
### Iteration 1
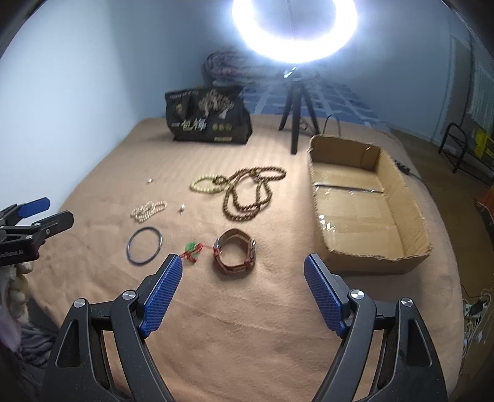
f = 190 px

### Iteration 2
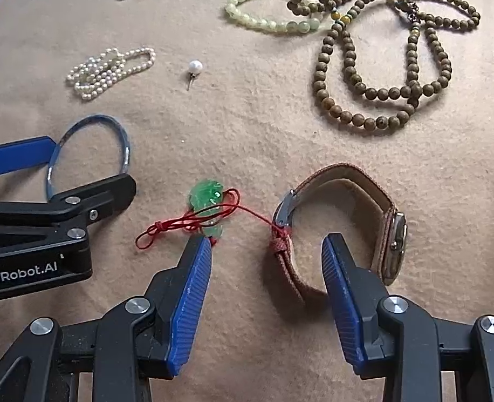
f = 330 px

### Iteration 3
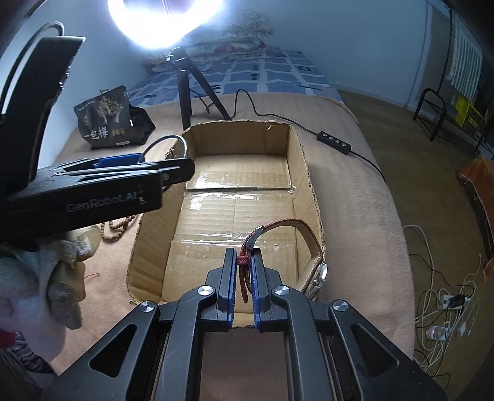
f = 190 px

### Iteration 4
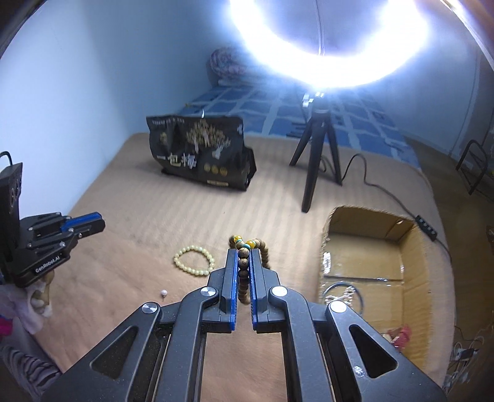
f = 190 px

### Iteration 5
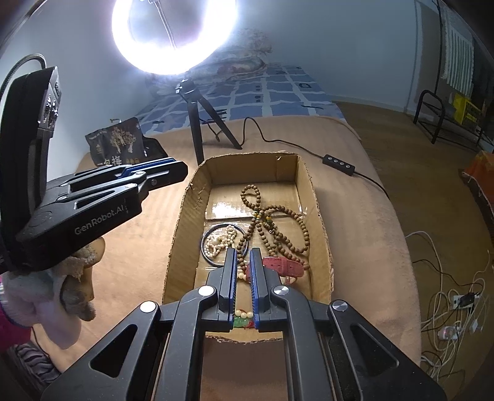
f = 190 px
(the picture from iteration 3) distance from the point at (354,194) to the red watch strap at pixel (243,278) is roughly 228 millimetres
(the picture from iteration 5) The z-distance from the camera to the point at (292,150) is 397 millimetres.
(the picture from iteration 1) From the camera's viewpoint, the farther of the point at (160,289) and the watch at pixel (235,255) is the watch at pixel (235,255).
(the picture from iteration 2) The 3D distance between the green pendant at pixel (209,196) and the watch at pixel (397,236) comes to 90 millimetres.
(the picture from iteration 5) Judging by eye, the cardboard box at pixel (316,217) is 218 millimetres from the camera.
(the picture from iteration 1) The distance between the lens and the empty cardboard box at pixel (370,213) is 266 millimetres.
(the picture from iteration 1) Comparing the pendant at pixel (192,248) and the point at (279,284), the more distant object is the pendant at pixel (192,248).
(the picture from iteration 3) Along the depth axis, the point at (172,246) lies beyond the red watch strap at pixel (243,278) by 107 millimetres.
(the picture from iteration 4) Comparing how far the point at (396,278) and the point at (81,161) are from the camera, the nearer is the point at (396,278).
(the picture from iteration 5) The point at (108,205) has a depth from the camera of 81 millimetres.
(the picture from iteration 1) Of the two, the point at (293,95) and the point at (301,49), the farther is the point at (293,95).
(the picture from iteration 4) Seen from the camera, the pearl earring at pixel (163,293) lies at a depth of 245 millimetres.
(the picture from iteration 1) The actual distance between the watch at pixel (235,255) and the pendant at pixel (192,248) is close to 64 millimetres.
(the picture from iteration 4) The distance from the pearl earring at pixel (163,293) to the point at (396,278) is 366 millimetres.
